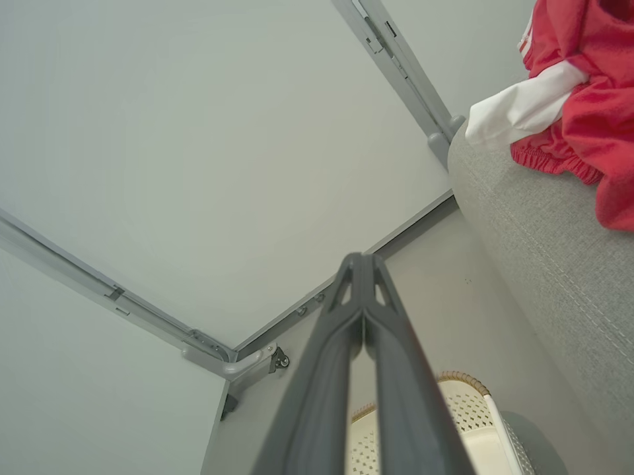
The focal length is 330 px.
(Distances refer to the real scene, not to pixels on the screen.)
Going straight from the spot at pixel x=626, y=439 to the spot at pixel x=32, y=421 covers 93.9 cm.
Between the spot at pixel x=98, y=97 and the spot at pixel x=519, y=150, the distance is 86.6 cm.
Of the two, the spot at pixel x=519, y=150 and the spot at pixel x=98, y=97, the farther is the spot at pixel x=98, y=97.
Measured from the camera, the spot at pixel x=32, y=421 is 66.9 cm away.
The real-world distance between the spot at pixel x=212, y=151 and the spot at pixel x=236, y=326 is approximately 59.2 cm.
